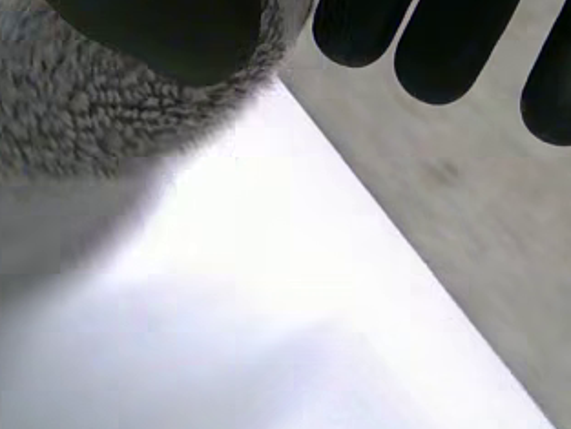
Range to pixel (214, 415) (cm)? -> Depth: 38.8 centimetres.
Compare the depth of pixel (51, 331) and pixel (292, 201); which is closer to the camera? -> It looks like pixel (51, 331) is nearer.
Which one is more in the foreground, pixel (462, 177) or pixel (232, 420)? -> Closer: pixel (232, 420)
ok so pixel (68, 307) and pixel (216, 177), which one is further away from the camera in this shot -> The more distant is pixel (216, 177).
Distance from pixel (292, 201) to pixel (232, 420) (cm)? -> That's roughly 22.6 centimetres.
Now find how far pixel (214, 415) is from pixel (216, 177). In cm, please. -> My estimate is 19.0 centimetres.
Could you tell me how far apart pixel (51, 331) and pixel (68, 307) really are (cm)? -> About 1.7 centimetres, straight-line.
